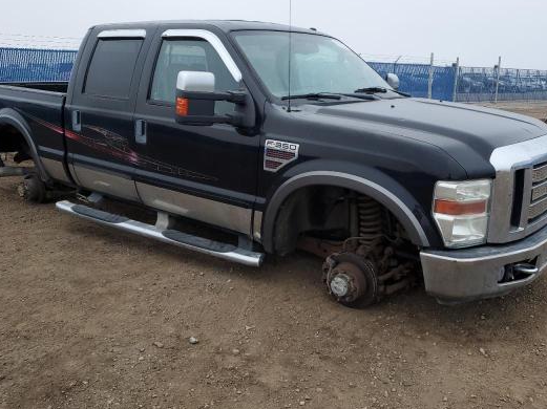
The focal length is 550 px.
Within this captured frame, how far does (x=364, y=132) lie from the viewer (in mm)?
3336

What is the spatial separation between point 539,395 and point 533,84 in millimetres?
29045

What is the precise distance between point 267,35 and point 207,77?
101 centimetres

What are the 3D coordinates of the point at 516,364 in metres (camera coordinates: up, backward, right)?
(-0.91, -3.14, 1.38)

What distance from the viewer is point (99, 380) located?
302cm

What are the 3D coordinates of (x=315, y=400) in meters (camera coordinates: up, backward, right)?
(-1.01, -2.87, 0.22)

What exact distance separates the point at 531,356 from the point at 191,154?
8.68 feet

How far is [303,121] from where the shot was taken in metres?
3.60

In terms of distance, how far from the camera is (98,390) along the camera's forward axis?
9.61ft

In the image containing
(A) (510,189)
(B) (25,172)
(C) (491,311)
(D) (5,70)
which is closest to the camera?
(A) (510,189)

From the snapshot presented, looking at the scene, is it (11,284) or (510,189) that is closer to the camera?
(510,189)

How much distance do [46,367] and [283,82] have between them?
95.7 inches

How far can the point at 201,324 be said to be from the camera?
3.62 metres

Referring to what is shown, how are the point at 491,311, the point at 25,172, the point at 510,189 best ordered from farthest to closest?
the point at 25,172 → the point at 491,311 → the point at 510,189

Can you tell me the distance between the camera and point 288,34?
4.52 meters

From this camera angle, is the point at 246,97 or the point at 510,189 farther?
the point at 246,97

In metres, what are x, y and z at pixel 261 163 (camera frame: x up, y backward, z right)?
(0.28, -3.79, -0.08)

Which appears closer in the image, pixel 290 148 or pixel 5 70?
pixel 290 148

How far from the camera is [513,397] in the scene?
2860 mm

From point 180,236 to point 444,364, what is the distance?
2.25 meters

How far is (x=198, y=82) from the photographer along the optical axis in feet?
11.5

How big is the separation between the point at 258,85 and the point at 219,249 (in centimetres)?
124

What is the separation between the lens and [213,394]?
291 centimetres
